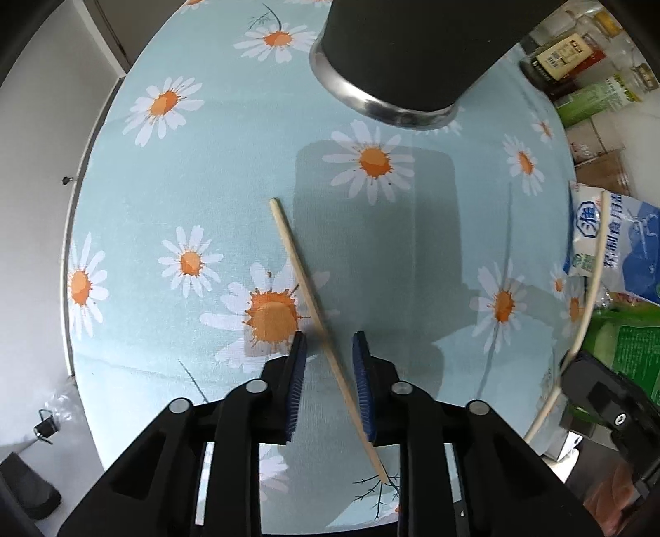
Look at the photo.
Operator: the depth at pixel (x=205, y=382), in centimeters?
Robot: 12.0 cm
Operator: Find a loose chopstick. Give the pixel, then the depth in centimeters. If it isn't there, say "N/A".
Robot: (x=314, y=309), 13.1 cm
